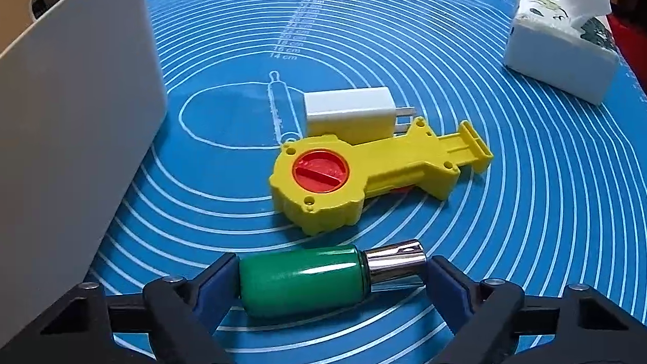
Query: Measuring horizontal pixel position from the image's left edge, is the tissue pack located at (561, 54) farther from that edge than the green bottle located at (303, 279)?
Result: yes
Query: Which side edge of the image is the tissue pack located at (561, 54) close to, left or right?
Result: right
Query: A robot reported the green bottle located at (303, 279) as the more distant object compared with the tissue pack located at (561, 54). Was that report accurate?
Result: no
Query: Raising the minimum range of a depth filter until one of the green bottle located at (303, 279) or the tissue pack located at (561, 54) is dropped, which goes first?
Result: the green bottle
